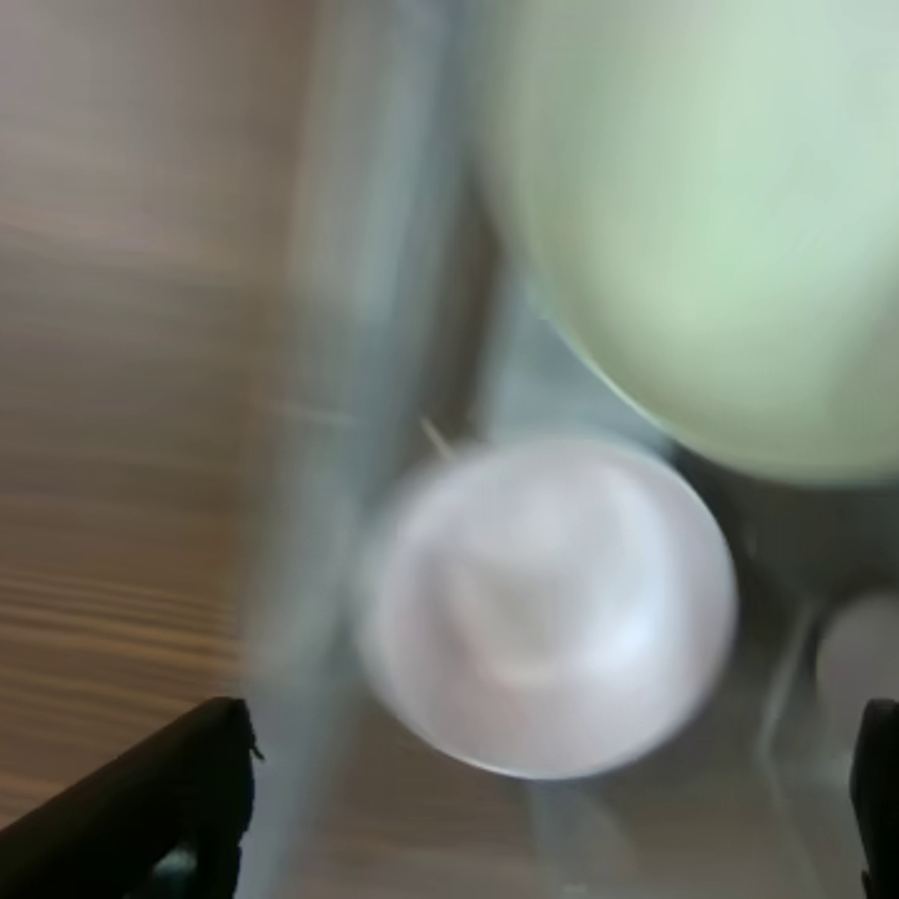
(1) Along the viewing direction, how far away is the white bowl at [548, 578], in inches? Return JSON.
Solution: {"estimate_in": 12.7}
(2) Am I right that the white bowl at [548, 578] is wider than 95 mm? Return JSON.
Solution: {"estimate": true}
